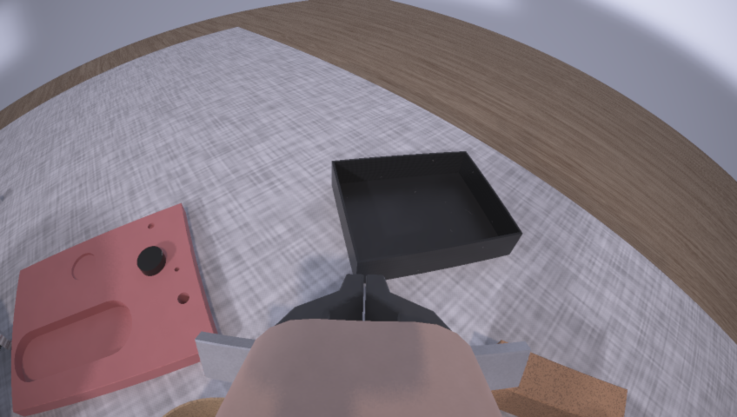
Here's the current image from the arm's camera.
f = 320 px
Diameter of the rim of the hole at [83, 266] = 1.2 in
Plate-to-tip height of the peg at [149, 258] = 0.3 in
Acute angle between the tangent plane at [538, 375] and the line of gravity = 90°
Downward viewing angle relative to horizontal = 46°
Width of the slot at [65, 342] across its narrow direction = 1.9 in
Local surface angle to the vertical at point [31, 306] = 90°
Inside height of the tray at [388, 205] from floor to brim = 1.1 in
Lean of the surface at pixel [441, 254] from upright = 0°
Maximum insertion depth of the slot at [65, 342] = 0.4 in
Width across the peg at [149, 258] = 1.0 in
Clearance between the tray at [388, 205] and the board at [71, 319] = 4.4 in
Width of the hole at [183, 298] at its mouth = 0.4 in
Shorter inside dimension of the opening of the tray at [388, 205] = 4.5 in
